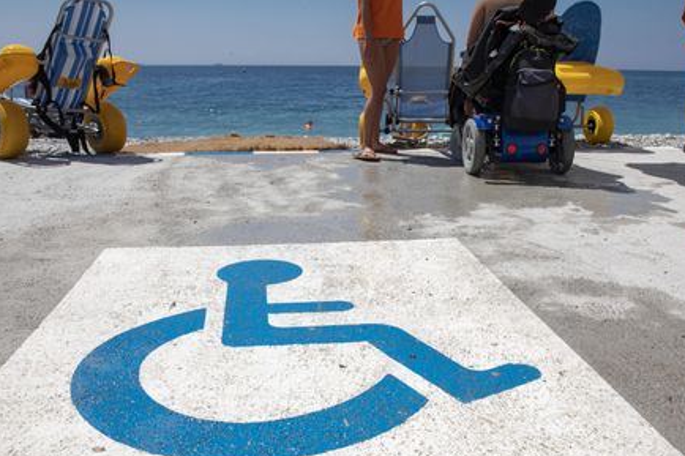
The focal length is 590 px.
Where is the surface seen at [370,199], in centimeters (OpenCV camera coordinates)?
(23, -23, 480)

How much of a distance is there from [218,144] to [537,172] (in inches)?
270

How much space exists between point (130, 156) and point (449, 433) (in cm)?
610

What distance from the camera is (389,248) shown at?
354 centimetres

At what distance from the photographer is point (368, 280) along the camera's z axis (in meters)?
3.02

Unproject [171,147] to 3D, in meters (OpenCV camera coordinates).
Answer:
(-3.46, -1.63, 12.19)

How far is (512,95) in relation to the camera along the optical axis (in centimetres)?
518

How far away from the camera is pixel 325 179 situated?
18.4ft

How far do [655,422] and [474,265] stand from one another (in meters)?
1.48

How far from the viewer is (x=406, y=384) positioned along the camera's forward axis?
206cm

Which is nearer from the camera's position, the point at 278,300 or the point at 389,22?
the point at 278,300

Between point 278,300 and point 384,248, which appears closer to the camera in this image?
point 278,300

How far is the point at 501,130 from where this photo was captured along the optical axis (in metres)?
5.52

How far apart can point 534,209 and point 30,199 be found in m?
3.97

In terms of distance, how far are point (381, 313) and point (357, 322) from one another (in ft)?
0.48

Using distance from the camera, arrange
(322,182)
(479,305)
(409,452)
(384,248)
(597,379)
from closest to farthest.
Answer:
1. (409,452)
2. (597,379)
3. (479,305)
4. (384,248)
5. (322,182)

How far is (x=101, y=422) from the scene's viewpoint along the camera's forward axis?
187cm

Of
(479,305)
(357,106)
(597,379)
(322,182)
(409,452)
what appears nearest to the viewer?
(409,452)

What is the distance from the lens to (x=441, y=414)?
74.2 inches

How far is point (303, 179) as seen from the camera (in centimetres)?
562

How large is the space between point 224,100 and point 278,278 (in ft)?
173

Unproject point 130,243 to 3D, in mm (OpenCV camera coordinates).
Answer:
(-1288, 97, 3660)

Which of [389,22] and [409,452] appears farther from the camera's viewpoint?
[389,22]
